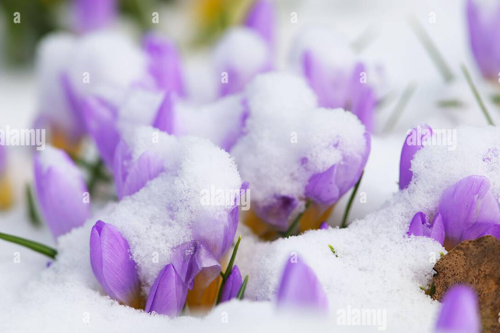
**Do you know how wide the purple crocus flower at (60, 191) is? Report lengths in millimetres.**
approx. 21 mm

**The dried brown leaf at (484, 282) is how far from the green leaf at (19, 241)? Report lengths in millimetres.**
approx. 177 mm

**Farther one, the purple crocus flower at (60, 191) or the dried brown leaf at (484, 282)?**
the purple crocus flower

